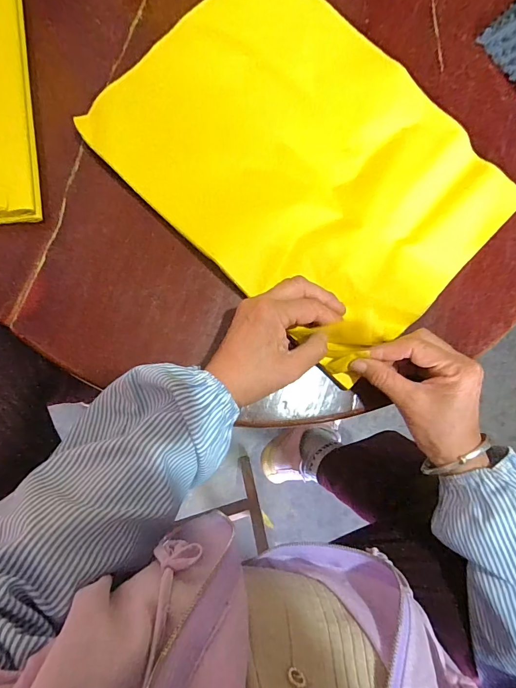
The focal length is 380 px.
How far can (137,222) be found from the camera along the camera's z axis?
1.256 ft

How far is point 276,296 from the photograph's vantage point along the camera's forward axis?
1.105 feet

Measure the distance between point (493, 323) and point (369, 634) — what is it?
0.330 meters

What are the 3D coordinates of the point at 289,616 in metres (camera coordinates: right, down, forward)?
(0.019, 0.170, 0.221)

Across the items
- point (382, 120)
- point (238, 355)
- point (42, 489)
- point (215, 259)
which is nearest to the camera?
point (42, 489)

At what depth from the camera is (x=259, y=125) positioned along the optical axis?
0.400 m

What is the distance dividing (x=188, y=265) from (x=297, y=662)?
32.8 centimetres

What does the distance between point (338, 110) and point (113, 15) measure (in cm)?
23.8

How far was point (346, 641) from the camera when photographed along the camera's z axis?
216 mm

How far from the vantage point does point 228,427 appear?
0.313 m

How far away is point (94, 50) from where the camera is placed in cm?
40.5

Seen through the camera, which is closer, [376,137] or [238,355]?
[238,355]

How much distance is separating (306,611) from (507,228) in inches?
16.87

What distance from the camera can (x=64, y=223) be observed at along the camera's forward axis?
37.7 cm

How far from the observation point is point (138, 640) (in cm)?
16.4

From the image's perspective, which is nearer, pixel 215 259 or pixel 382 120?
pixel 215 259

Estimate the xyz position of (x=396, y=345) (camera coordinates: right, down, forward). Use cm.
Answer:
(12.1, 0.4, 34.0)

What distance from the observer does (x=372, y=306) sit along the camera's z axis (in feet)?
1.237

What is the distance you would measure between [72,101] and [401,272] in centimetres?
35.9

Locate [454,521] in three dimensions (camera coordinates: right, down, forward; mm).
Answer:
(167, 153, 314)

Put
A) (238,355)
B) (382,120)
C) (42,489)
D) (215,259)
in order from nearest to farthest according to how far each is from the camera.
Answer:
(42,489)
(238,355)
(215,259)
(382,120)

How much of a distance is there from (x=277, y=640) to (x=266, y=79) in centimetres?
47.2

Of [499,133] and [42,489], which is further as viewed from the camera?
[499,133]
